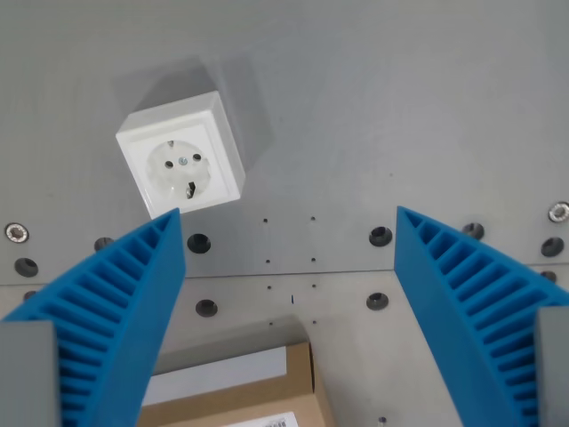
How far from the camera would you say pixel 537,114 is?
37.2cm

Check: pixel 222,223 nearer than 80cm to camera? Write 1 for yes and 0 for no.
1

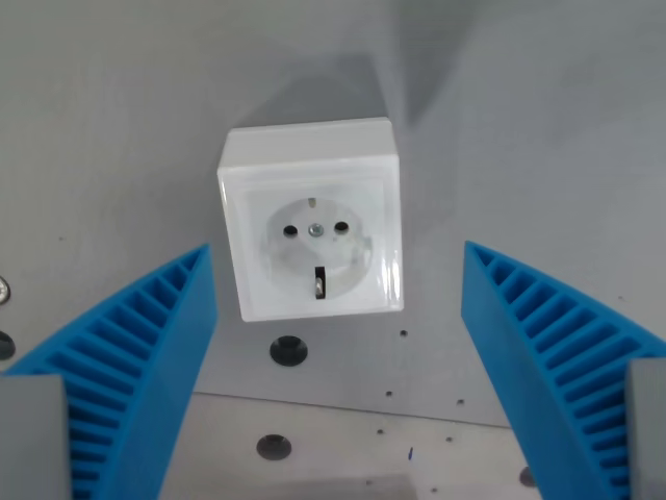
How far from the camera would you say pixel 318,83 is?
24.2cm

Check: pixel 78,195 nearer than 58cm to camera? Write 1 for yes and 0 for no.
1

